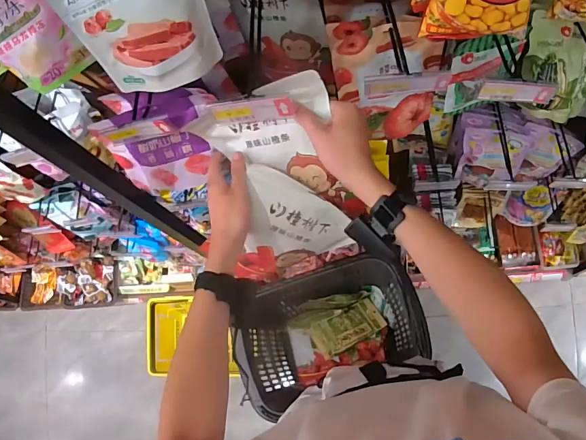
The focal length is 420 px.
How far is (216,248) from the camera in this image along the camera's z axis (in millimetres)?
532

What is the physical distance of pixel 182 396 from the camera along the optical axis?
41.5 cm

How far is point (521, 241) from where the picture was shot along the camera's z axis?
1.352 m

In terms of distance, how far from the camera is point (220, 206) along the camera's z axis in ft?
1.809

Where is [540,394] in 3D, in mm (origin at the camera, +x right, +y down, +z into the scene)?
(213, 141, 288)

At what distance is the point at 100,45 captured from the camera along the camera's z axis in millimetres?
374

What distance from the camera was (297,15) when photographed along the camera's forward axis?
2.110 feet

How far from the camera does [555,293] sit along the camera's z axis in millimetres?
1481

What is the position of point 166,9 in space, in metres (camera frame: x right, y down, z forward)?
(-0.116, -0.201, 0.347)

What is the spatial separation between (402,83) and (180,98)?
0.291 metres

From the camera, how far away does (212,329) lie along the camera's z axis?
47.9 centimetres

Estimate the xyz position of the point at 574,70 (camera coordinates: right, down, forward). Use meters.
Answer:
(0.450, -0.258, 0.536)

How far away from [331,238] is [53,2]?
19.07 inches

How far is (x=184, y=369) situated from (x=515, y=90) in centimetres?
51.3

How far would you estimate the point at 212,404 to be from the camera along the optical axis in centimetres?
42.9

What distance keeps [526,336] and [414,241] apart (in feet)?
0.512
